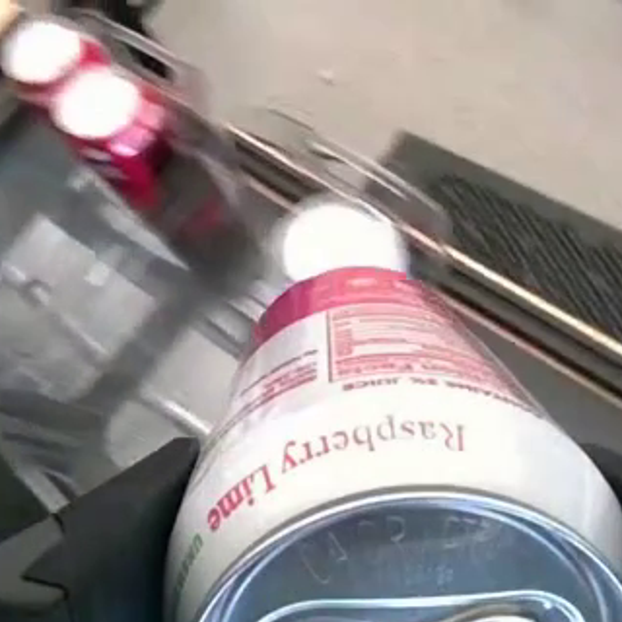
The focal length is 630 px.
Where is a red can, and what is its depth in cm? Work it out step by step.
Location: (109, 115)
Endpoints: (72, 76), (162, 166)
Span in the image = √((162 − 72)² + (166 − 76)²) = 127 px
Actual span ≈ 7.5 cm
Distance from the camera = focal length × actual span / span in the image = 630 × 7.5 / 127 = 37.2 cm
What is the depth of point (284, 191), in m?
0.48
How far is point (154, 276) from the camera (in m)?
0.48
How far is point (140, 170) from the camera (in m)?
0.39
